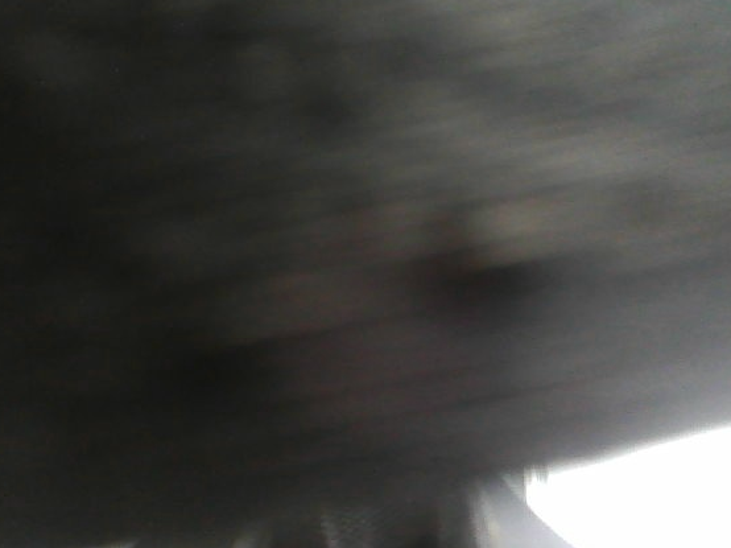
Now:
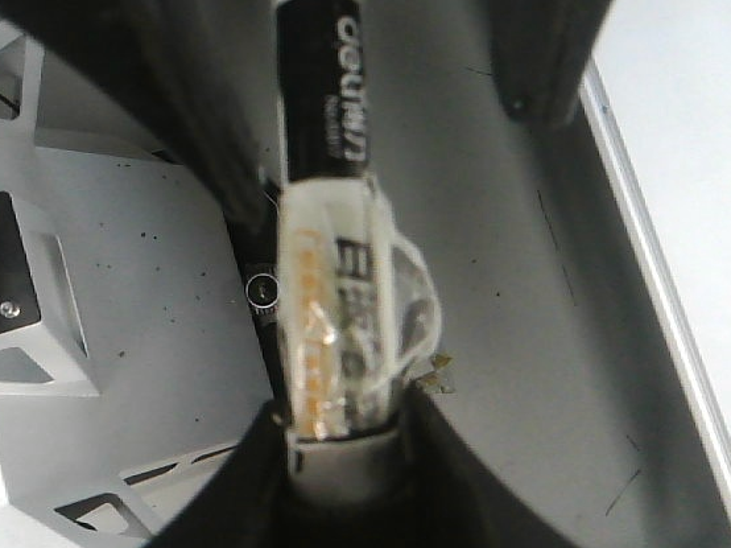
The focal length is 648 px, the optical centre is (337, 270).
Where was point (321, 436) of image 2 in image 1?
moved
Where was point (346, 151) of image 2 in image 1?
out of view
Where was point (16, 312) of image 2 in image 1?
out of view
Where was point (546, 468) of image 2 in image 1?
out of view
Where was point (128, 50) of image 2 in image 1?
moved
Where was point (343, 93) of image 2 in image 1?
out of view
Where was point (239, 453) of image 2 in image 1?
on the gripper
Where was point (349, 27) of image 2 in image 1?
out of view
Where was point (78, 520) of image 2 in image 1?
out of view
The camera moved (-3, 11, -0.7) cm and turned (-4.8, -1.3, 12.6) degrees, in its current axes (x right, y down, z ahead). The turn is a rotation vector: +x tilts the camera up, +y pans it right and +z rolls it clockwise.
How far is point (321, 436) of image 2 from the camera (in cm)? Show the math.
Match in image 1: it moved, so can't triangulate
Estimated depth ≈ 9.3 cm
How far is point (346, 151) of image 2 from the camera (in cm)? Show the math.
Match in image 1: out of view, so can't triangulate
Estimated depth ≈ 9.9 cm
